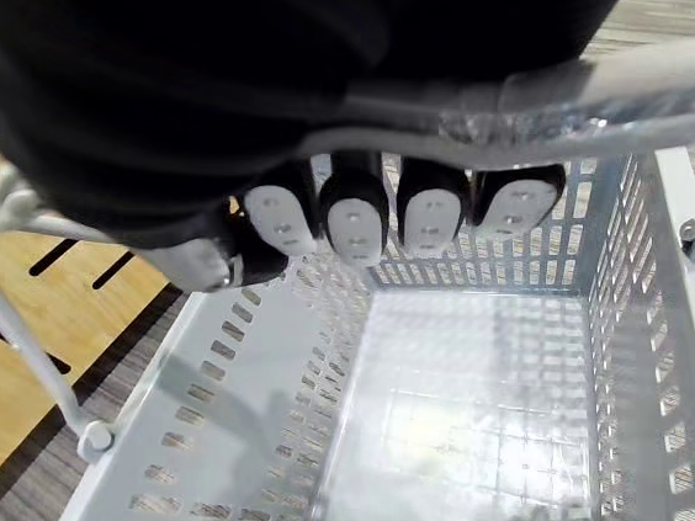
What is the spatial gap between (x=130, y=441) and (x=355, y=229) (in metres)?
0.170

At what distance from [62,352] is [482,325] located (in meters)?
0.742

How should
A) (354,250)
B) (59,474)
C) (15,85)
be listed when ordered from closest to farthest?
(15,85), (354,250), (59,474)

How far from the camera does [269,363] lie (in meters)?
0.273

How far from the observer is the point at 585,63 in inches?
2.16

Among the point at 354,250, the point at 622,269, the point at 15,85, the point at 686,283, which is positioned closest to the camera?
the point at 15,85

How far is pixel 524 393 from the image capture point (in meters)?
0.317

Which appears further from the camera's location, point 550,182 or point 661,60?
point 550,182

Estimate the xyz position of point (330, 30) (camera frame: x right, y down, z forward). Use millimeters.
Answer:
(-2, -31, 51)

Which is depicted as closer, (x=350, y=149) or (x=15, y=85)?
(x=15, y=85)

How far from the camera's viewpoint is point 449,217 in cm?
8.8

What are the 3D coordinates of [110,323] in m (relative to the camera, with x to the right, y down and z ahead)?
(-0.480, 0.127, 0.755)

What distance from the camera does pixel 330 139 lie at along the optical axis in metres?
0.065

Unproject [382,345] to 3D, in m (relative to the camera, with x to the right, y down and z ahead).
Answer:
(0.035, 0.085, 0.368)

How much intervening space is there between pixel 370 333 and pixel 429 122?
0.336 meters

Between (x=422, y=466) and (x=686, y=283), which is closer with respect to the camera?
(x=686, y=283)

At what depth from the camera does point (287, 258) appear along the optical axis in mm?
107

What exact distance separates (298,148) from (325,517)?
344mm

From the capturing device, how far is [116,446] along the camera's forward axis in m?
0.176

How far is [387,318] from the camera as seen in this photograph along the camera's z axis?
38.4cm

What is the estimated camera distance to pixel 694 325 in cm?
12.6

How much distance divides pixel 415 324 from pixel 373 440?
0.115 m
